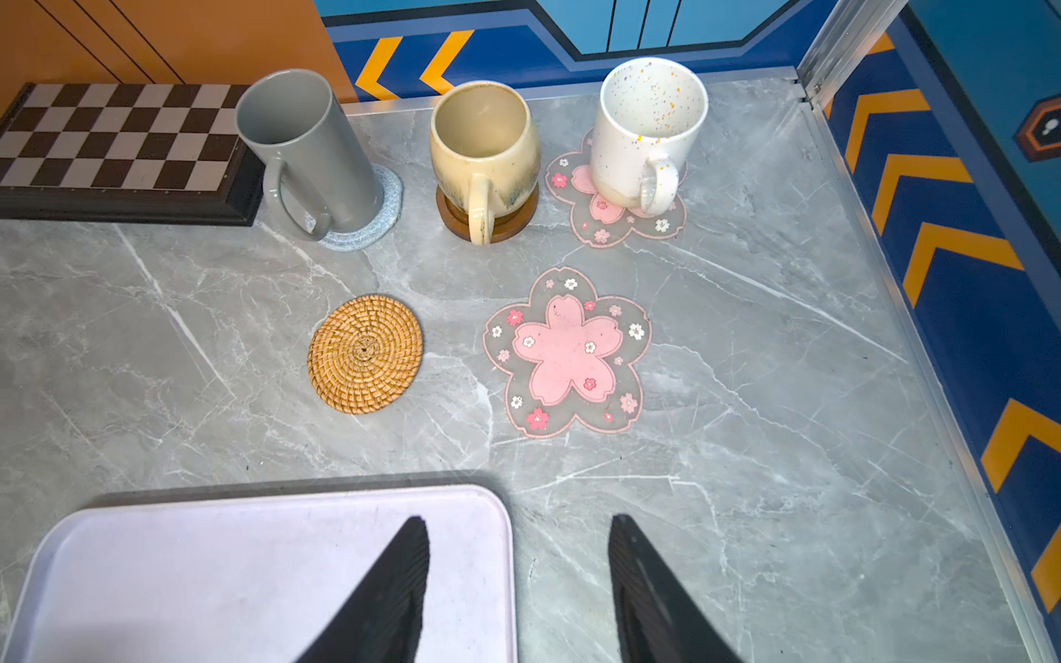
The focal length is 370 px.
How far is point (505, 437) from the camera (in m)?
0.32
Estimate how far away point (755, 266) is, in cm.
36.5
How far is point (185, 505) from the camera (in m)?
0.30
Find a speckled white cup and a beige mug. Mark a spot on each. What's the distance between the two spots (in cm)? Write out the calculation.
Speckled white cup: pixel (654, 95), depth: about 35.3 cm
Beige mug: pixel (484, 132), depth: about 35.9 cm
Offset in the image plane: about 16.4 cm
Depth offset = 35.9 - 35.3 = 0.6 cm
Total distance = sqrt(offset in the image plane^2 + depth offset^2) = sqrt(16.4^2 + 0.6^2) = 16.4 cm
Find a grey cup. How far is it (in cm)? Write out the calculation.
Location: (318, 178)
Opposite edges: (264, 175), (354, 133)
Size in the image = sqrt((354 - 264)^2 + (175 - 133)^2) = 99 px
True size: about 8.1 cm
Depth = focal length * true size / size in the image = 370 * 8.1 / 99 = 30.3 cm
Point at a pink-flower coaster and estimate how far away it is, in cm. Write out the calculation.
Location: (569, 341)
Opposite edges: (490, 357), (648, 345)
Size in the image = sqrt((648 - 490)^2 + (357 - 345)^2) = 158 px
True size: about 14.5 cm
Depth = focal length * true size / size in the image = 370 * 14.5 / 158 = 34.0 cm
